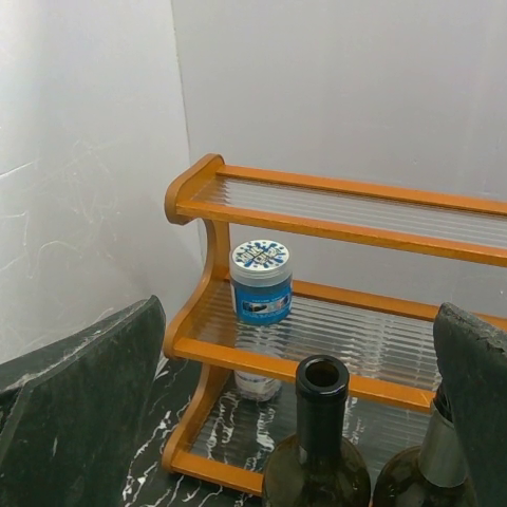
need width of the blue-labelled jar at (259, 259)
6.1 centimetres.
